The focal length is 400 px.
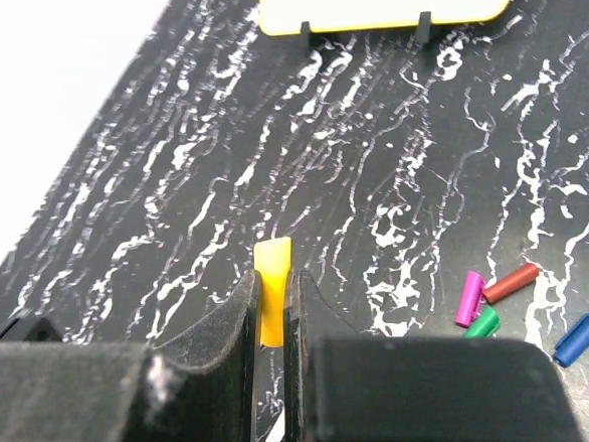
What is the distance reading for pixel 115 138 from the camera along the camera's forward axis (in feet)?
2.073

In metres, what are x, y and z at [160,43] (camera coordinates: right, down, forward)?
(-0.236, -0.311, 0.702)

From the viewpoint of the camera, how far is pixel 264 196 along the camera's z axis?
44.2cm

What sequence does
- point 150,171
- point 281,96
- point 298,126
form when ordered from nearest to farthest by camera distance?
point 298,126 < point 281,96 < point 150,171

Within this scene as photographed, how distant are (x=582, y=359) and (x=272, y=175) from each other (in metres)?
0.325

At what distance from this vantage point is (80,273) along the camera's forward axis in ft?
1.721

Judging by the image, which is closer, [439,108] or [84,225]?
[439,108]

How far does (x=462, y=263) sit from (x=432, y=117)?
156 mm

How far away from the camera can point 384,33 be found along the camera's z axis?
473 millimetres

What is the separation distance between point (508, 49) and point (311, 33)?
0.249 meters

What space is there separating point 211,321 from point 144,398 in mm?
61

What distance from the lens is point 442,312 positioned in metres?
0.309

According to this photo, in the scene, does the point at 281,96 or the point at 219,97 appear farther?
the point at 219,97

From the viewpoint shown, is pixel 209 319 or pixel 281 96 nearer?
pixel 209 319

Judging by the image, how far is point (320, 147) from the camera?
17.27 inches

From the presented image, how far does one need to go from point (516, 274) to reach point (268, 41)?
1.477 feet

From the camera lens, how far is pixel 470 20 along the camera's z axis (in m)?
0.394

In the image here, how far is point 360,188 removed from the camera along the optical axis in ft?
1.289

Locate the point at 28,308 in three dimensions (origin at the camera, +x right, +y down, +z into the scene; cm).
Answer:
(-36.7, 12.1, 54.1)

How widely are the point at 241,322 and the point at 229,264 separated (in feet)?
1.106

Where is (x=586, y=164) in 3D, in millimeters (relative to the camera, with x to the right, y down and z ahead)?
(233, -45, 311)

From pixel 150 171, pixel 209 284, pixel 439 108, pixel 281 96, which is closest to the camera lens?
pixel 439 108

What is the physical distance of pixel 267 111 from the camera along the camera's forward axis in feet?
1.642
